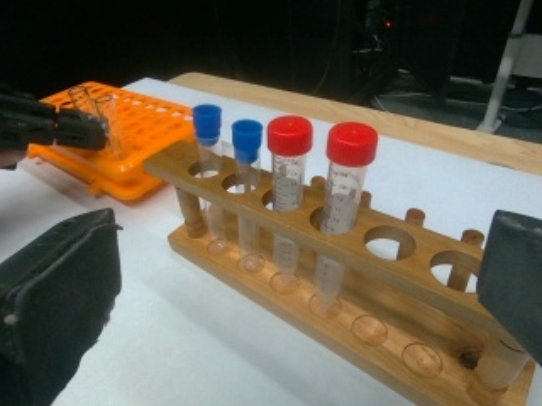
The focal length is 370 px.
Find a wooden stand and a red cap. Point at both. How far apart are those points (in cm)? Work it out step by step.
Wooden stand: at (409, 327), depth ≈ 20.8 cm
Red cap: at (351, 146), depth ≈ 14.7 cm
Difference across the image ≈ 10.5 cm
Depth difference = 20.8 - 14.7 = 6.1 cm
Distance = √(difference across the image² + depth difference²) = √(10.5² + 6.1²) = 12.1 cm
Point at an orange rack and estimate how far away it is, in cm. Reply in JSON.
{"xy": [154, 120], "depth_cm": 38.5}
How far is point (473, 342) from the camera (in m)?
0.20
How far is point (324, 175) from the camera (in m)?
0.36
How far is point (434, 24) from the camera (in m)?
1.56
